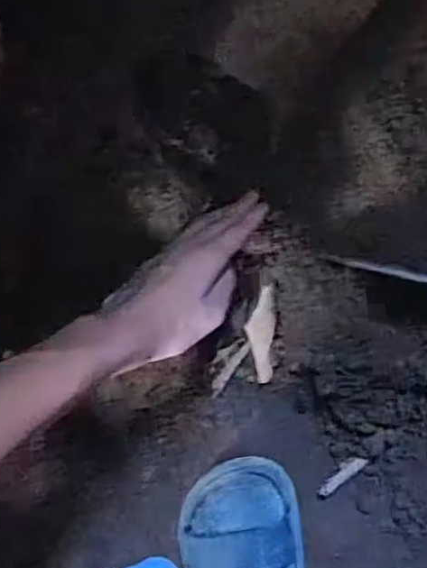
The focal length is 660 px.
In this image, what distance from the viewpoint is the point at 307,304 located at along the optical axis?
55.8cm

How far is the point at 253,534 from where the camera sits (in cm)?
54.3

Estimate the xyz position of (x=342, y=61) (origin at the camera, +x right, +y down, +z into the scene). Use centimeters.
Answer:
(10.7, -18.2, 55.2)

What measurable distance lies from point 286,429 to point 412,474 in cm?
12.4

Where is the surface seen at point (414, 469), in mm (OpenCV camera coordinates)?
(186, 172, 590)

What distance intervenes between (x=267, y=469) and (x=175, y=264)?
204 millimetres

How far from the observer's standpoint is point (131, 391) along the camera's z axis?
0.569 metres

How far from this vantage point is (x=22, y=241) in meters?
0.476

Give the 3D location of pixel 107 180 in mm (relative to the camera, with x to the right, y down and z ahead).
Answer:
(-75, -73, 490)

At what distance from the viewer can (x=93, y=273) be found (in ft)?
1.683

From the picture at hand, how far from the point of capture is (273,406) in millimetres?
595

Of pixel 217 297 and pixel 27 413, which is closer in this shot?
pixel 27 413

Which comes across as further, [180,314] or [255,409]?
[255,409]

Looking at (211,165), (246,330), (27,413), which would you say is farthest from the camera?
(246,330)

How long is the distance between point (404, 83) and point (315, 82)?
7.7cm

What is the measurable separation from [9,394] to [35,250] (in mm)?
139

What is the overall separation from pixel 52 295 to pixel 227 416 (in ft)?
0.635

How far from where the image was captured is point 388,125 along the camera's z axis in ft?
1.865

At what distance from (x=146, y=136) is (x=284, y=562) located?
36.4 cm

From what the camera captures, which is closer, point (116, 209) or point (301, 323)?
point (116, 209)

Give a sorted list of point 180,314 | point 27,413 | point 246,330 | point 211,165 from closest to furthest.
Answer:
point 27,413, point 180,314, point 211,165, point 246,330

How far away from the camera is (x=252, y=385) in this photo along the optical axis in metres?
0.593

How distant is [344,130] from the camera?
22.33 inches
